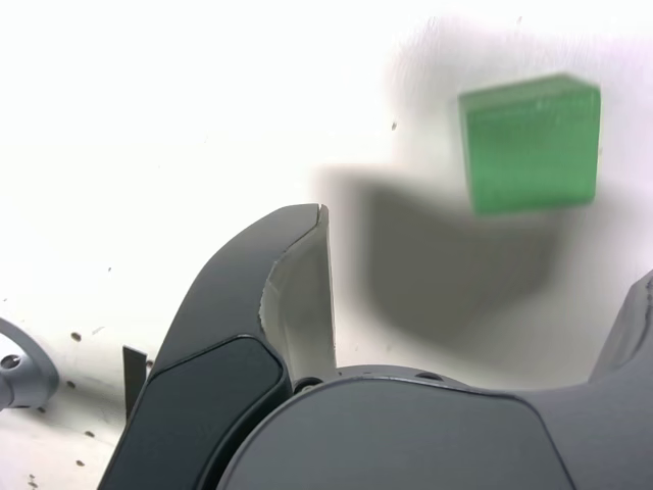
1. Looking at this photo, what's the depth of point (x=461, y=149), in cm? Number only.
17.8
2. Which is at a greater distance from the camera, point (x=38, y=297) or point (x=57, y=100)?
point (x=38, y=297)
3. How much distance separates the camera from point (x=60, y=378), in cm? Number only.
34.4
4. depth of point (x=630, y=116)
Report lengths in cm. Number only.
15.7
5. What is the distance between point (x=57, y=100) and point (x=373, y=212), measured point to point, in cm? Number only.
18.0
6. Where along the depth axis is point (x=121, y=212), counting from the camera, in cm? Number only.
24.0
